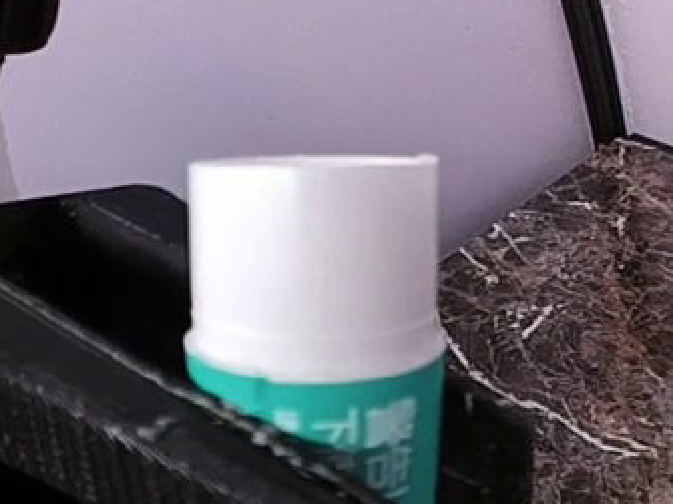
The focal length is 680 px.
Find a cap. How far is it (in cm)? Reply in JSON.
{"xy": [313, 248], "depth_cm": 5.1}
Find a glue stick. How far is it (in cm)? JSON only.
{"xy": [317, 335], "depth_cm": 5.3}
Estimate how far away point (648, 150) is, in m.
0.62
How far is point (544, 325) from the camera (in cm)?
51.1
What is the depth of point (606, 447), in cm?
41.2
